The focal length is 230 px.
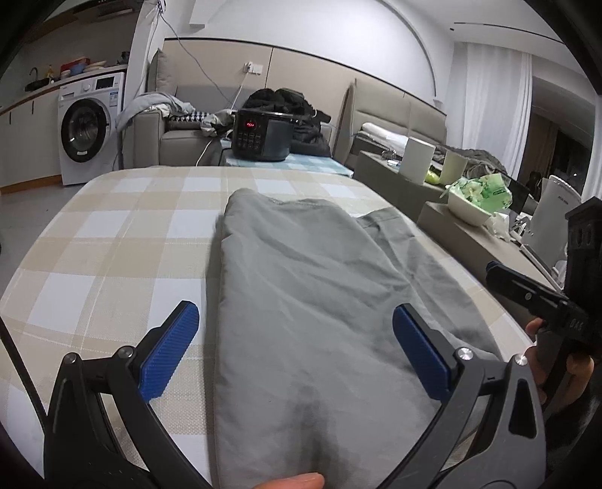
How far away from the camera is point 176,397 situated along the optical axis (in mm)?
129

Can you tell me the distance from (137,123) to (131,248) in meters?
1.590

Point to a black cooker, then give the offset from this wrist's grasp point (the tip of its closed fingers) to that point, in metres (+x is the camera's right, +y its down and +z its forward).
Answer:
(263, 135), offset (-0.148, -0.506, 0.853)

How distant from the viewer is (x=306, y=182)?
62.0 centimetres

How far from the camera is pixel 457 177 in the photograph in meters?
0.719

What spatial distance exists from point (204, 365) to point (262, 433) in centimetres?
7.4

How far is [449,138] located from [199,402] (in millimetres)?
3834

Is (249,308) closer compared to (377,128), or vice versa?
(249,308)

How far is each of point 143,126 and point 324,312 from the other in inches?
69.55

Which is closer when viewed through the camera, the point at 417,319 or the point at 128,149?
the point at 417,319

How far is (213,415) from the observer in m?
0.126

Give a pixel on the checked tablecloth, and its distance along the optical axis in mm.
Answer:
(112, 255), 234 mm

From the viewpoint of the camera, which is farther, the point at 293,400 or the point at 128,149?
the point at 128,149

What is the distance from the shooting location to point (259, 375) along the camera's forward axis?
16.4cm

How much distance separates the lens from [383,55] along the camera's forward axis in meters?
1.982

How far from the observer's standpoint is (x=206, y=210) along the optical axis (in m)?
0.390

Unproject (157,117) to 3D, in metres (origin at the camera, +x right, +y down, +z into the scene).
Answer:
(-0.989, -0.864, 1.274)

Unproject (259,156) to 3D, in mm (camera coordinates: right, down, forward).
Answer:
(-170, -387, 1037)

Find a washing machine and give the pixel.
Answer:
[86, 131]

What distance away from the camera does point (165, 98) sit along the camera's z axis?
131.2cm
